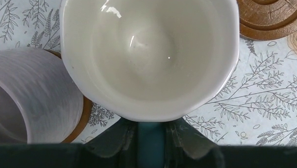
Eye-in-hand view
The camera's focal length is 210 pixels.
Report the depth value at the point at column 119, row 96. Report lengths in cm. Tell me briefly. The point at column 119, row 96 appears at a camera distance of 10.2 centimeters.
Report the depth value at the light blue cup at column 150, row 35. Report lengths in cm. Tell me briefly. The light blue cup at column 150, row 35 appears at a camera distance of 11.6 centimeters.
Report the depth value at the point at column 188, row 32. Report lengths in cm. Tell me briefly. The point at column 188, row 32 appears at a camera distance of 10.5 centimeters.
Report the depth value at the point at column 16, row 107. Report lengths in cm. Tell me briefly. The point at column 16, row 107 appears at a camera distance of 22.2 centimeters.
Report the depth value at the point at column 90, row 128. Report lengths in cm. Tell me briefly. The point at column 90, row 128 appears at a camera distance of 23.4 centimeters.
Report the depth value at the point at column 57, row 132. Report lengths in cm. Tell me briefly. The point at column 57, row 132 appears at a camera distance of 17.3 centimeters.
